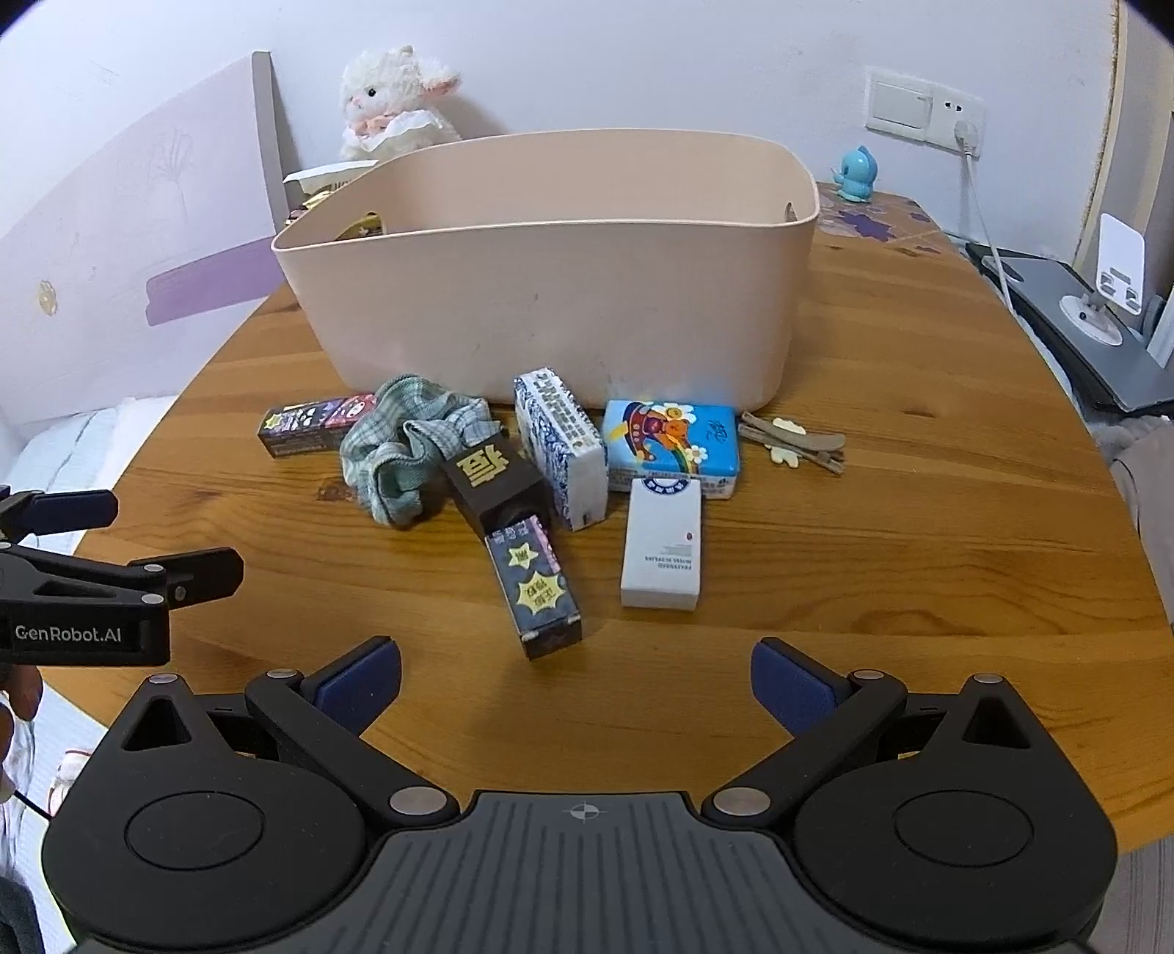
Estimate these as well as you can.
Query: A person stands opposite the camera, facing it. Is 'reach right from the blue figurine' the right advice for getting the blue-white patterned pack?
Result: yes
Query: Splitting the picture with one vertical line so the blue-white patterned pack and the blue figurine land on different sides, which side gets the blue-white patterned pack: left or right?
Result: left
